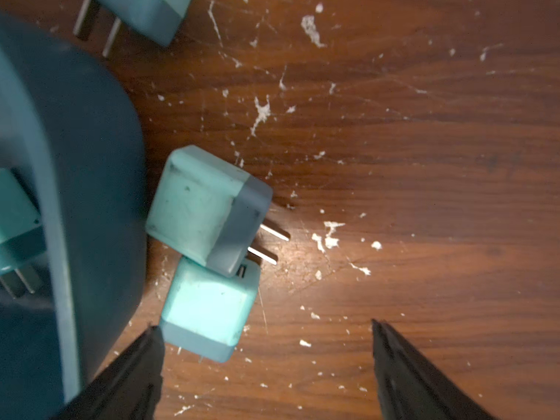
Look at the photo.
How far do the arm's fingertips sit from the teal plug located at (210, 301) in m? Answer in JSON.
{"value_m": 0.035}
